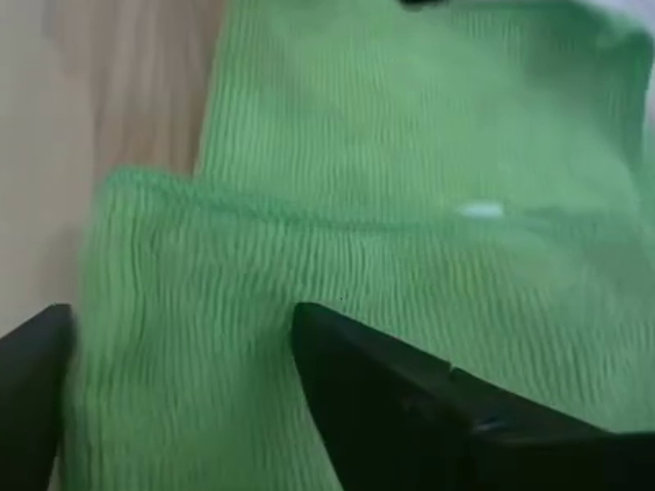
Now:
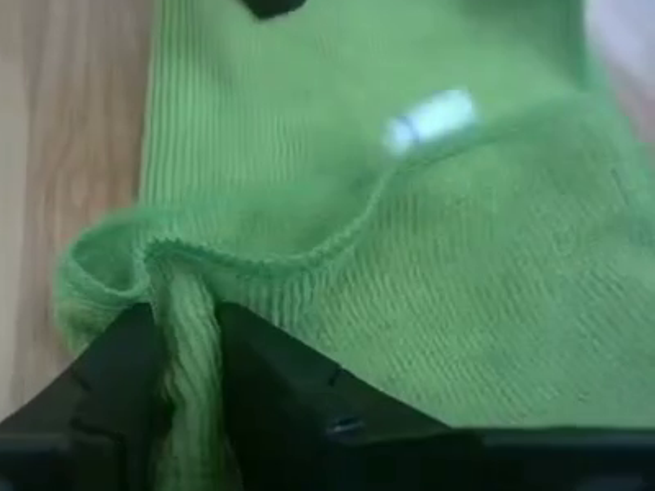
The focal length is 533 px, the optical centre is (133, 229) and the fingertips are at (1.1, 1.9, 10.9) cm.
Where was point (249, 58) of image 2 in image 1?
[308, 96]
